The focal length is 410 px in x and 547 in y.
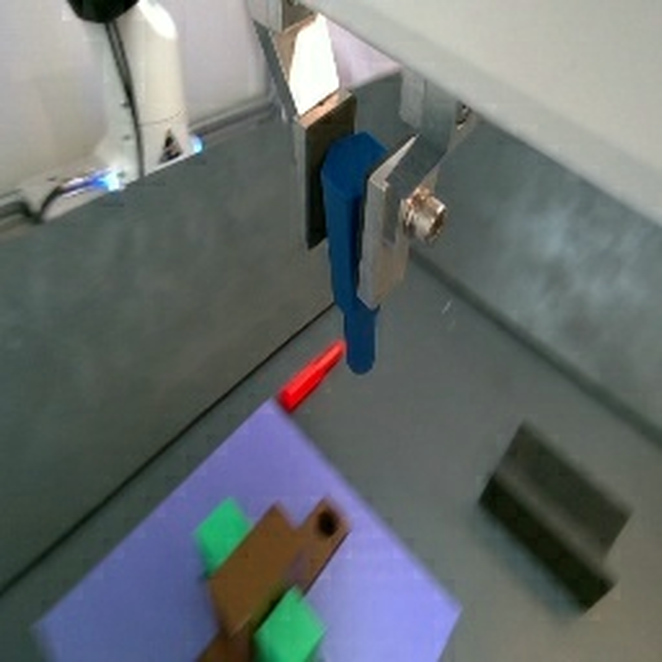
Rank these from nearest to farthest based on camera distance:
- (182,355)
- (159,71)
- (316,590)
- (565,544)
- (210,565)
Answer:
(210,565), (316,590), (565,544), (182,355), (159,71)

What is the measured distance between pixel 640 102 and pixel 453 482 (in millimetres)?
437

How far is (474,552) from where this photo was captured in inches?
16.12

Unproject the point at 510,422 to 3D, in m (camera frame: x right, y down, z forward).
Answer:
(0.235, 0.084, 0.504)

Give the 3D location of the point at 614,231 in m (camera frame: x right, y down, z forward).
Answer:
(0.401, -0.106, 0.552)

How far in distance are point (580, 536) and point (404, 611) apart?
0.746 feet

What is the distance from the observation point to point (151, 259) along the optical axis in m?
0.439

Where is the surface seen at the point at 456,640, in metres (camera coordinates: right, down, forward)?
(0.120, 0.208, 0.363)

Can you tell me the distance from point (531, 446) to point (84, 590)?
44.6 cm

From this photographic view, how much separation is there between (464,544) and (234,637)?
26.5cm

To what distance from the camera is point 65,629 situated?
294 millimetres

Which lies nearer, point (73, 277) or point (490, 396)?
point (73, 277)

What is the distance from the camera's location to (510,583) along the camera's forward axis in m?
0.395

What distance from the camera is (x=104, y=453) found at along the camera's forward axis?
15.84 inches

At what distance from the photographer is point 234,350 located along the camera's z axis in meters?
0.492

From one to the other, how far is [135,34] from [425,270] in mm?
476

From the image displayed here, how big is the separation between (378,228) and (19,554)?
16.22 inches

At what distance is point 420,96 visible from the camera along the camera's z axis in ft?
0.319

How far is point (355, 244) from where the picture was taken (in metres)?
0.137

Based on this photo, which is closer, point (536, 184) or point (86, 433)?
point (86, 433)

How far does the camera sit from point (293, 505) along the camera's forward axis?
0.364m

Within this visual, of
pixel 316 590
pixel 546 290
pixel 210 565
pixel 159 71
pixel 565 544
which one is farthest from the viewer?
pixel 546 290

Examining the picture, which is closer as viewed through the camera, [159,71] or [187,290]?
[187,290]
